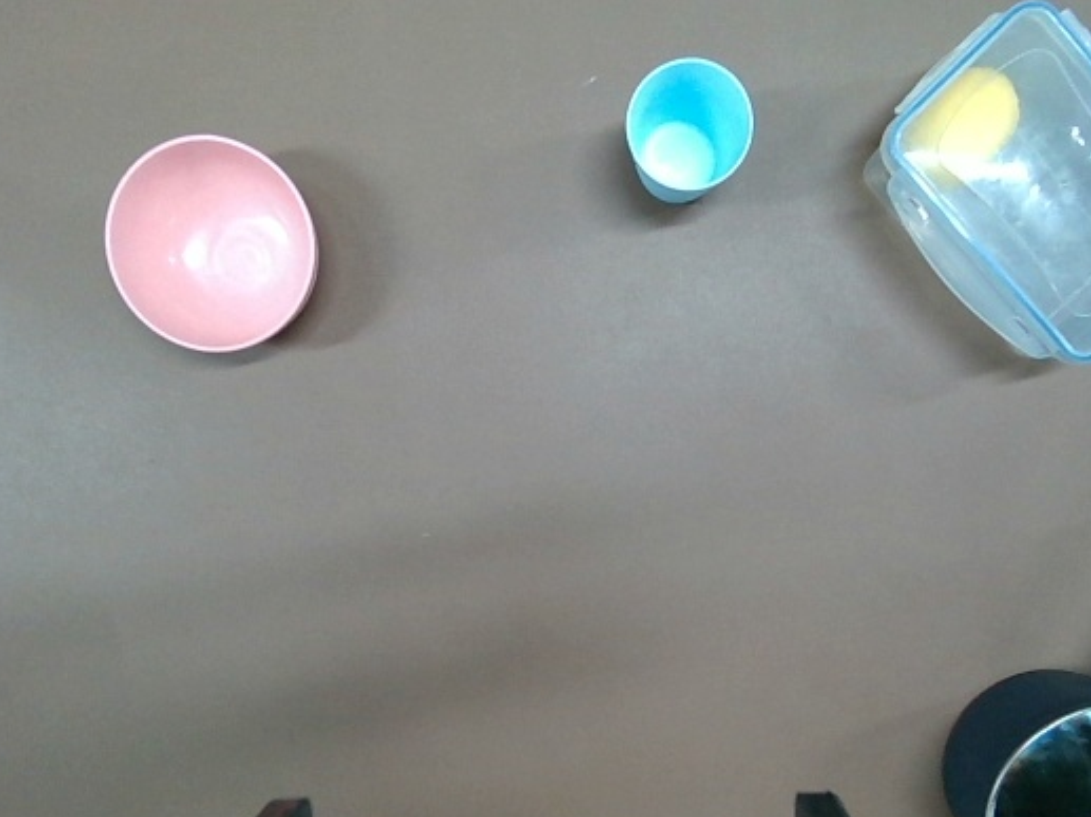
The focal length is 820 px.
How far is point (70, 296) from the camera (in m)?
0.57
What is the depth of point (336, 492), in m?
0.60
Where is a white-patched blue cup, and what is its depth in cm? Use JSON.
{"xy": [688, 112], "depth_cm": 54.9}
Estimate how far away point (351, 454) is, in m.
0.59
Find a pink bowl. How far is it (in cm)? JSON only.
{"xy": [212, 241], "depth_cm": 56.0}
